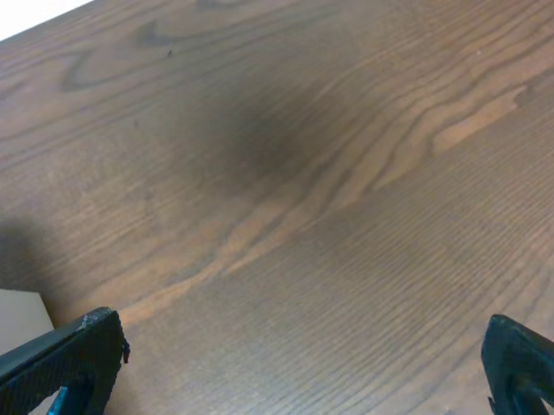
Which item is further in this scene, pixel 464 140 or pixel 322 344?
pixel 464 140

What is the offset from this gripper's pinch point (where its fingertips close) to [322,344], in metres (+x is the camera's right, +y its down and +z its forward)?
(0.032, 0.077, 0.209)

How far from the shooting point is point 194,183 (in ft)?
1.161

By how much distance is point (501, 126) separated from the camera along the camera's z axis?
34.9 centimetres

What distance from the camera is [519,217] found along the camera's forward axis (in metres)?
0.322

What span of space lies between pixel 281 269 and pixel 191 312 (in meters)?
0.084

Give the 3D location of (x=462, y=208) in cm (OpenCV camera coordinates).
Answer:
(16.8, 0.1, 32.8)

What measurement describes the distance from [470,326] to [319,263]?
135mm

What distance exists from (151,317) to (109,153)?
0.163 m

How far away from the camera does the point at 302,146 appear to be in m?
0.357

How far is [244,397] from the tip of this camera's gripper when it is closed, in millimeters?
235

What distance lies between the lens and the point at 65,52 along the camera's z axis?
409 mm

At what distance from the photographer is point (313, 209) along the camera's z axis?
33.8cm

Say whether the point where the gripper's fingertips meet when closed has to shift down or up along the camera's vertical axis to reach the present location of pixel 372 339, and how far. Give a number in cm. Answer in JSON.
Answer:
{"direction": "down", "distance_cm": 7.4}

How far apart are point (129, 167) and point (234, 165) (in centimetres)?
10.0

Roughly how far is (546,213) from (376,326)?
186mm

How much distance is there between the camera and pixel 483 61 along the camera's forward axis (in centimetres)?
37.3

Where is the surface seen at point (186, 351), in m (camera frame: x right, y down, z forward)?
(-0.074, 0.118, 0.311)

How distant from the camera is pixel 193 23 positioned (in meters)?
0.410

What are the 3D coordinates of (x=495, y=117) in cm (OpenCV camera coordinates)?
(21.4, -8.9, 35.3)

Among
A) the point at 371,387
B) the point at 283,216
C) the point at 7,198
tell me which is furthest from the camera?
the point at 7,198

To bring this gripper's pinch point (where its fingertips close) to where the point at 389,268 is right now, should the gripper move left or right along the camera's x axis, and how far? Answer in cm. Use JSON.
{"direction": "right", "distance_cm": 9.2}

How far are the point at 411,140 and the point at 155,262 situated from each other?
0.858 ft

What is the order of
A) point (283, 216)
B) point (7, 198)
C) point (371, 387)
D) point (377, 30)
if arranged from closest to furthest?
point (371, 387) → point (283, 216) → point (7, 198) → point (377, 30)

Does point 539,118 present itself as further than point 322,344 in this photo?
Yes

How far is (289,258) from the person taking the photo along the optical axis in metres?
0.327
